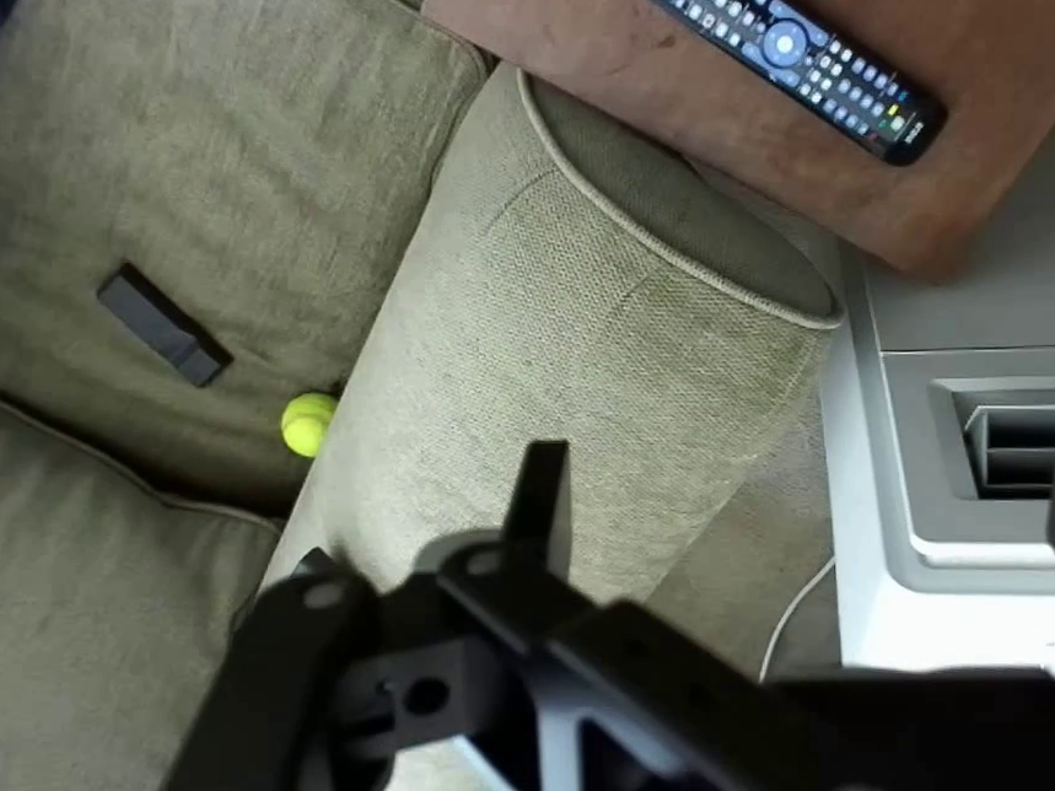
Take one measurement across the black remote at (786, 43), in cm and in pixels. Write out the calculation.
Real size ≈ 4.7 cm
Endpoints: (764, 76), (809, 11)
Apparent size = sqrt((809 - 764)^2 + (76 - 11)^2) = 79 px
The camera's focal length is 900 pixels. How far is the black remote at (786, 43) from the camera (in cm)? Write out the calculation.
Distance = focal length * real size / apparent size = 900 * 4.7 / 79 = 53.5 cm
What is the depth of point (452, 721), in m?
0.115
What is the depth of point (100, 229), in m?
0.814
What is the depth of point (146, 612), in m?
0.794
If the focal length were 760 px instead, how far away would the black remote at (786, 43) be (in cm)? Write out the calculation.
Distance = focal length * real size / apparent size = 760 * 4.7 / 79 = 45.2 cm
